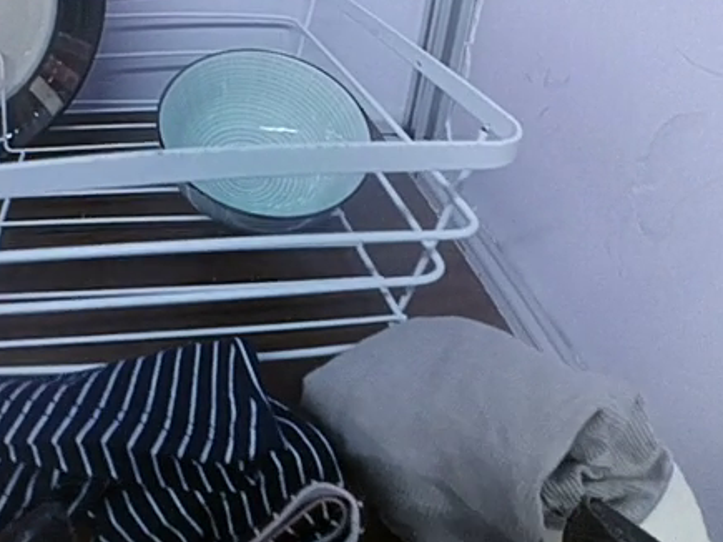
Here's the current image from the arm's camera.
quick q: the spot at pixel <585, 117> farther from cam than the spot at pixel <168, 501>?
yes
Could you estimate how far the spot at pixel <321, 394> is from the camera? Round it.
8in
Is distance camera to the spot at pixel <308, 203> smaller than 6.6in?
no
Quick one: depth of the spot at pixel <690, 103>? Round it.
10in
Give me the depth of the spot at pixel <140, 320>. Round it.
10in
